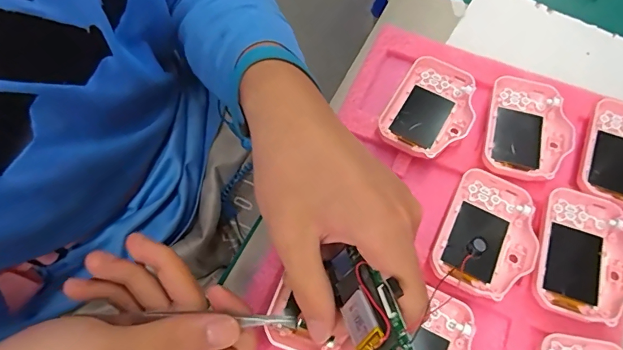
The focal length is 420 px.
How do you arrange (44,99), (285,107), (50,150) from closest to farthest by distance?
(285,107) → (44,99) → (50,150)

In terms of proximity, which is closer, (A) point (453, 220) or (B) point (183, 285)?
(B) point (183, 285)

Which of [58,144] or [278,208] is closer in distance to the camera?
[278,208]

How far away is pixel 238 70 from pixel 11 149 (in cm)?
14.4

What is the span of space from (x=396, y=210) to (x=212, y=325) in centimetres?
11.1

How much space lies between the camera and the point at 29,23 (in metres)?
0.242

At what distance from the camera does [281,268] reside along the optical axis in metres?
0.283

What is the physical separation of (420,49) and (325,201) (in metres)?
0.197

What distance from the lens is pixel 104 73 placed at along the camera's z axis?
301 mm

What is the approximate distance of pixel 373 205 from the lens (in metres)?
0.205

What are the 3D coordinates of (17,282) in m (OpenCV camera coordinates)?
(-0.255, 0.094, 0.388)

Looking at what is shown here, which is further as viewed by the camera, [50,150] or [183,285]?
[50,150]

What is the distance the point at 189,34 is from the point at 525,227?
0.298 meters

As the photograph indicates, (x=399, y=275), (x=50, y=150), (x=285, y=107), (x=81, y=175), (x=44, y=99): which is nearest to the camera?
(x=399, y=275)

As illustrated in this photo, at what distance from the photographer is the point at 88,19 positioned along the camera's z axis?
268mm

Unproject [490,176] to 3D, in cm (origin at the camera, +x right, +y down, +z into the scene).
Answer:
(12.7, 0.1, 28.8)

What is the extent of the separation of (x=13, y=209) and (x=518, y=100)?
0.362 metres

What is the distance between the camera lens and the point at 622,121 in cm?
30.3

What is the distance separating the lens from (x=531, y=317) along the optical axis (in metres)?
0.255

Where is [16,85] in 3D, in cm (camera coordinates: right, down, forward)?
(-16.0, -4.9, 24.6)

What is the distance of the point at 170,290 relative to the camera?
0.244m

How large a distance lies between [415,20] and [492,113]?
5.42 inches

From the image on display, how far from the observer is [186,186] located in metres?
0.436
